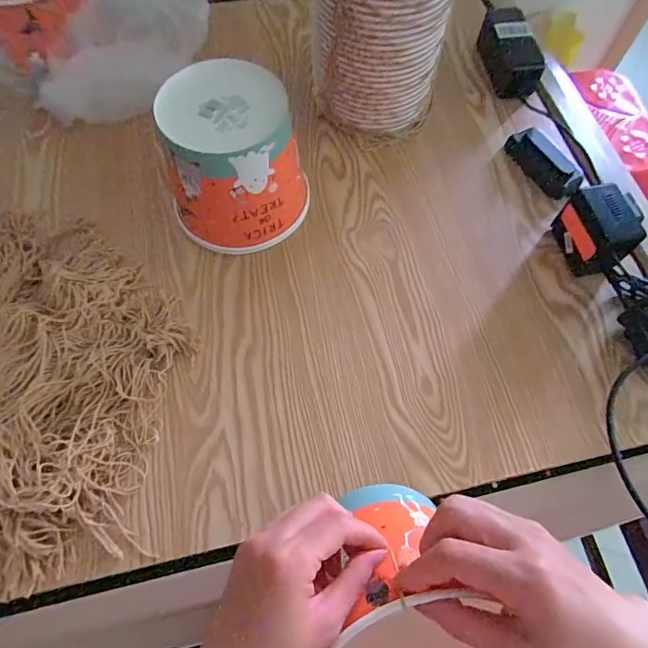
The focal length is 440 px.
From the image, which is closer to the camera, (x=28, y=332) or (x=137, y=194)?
(x=28, y=332)

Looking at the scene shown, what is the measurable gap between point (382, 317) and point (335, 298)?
57 mm

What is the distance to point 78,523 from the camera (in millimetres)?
400

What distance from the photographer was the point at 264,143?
0.420 m

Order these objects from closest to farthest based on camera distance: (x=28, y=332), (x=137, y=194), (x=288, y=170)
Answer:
1. (x=28, y=332)
2. (x=288, y=170)
3. (x=137, y=194)

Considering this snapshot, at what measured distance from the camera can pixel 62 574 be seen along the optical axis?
0.389m

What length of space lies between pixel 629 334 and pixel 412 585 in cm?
38.6

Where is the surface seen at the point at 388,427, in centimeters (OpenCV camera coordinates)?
(6.5, 10.4, 44.4)

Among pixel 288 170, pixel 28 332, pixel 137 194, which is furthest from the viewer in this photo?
pixel 137 194

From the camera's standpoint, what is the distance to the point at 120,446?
42.5 centimetres

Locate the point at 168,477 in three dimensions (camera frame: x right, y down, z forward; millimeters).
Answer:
(-149, 147, 425)

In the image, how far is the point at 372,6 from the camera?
46.6cm

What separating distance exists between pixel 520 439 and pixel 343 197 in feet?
1.139

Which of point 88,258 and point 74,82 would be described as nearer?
point 88,258

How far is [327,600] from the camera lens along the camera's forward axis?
0.246m

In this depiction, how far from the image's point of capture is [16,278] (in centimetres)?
47.0

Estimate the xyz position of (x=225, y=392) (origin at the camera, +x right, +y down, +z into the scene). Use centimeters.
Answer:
(-10.2, 7.1, 45.8)

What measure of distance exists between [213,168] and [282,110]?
93 mm

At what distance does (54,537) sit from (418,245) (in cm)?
47.4

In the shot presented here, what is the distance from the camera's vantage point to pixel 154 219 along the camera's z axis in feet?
1.786

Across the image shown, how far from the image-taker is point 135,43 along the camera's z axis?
58.3 centimetres

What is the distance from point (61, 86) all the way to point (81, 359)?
374mm

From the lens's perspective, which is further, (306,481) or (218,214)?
(218,214)
